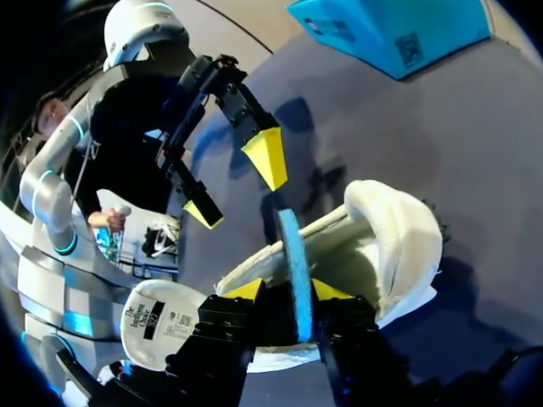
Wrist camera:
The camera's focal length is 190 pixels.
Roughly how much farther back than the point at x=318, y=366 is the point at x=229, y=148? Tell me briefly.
I'd say 32 centimeters.
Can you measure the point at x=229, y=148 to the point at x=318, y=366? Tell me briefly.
Just about 47 centimeters.
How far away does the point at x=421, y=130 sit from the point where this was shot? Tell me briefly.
About 14 centimeters from the camera.
